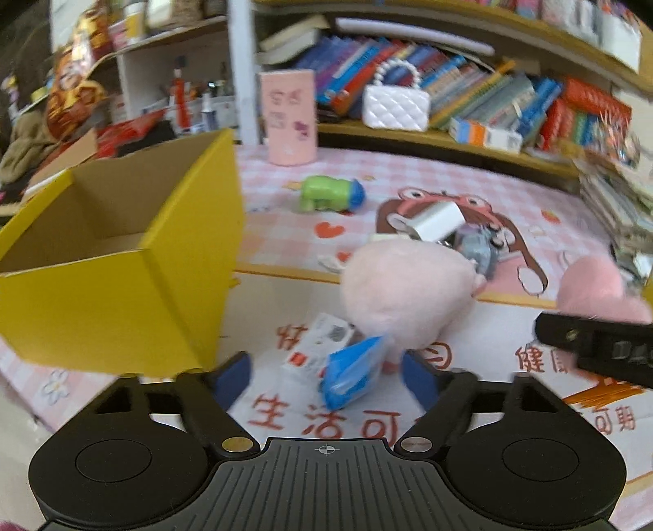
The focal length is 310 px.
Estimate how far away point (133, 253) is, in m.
0.123
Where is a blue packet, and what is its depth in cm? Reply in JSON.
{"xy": [351, 372], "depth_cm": 16.8}
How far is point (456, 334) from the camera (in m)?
0.232
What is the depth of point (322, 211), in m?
0.369
